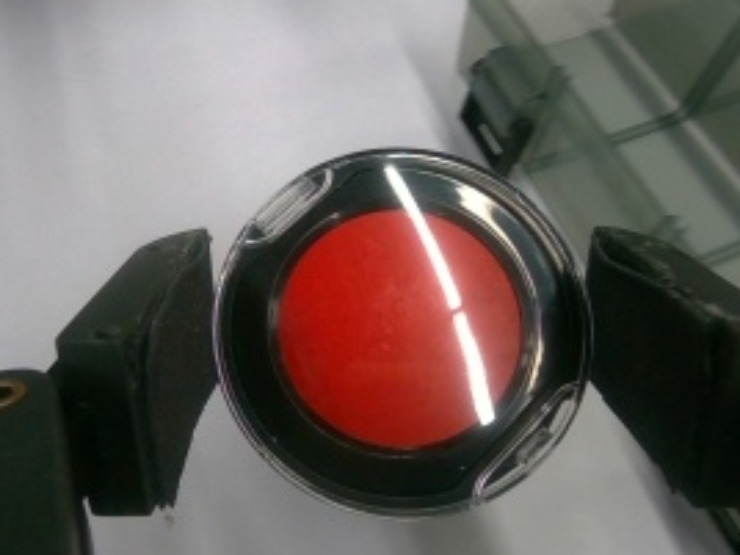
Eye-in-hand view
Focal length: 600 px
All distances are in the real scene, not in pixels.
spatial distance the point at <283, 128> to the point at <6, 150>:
8.8 cm
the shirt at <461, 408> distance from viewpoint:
shirt not found
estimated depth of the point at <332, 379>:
8.5 cm
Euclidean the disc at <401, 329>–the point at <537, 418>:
2.2 cm
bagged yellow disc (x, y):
can't see any bagged yellow disc
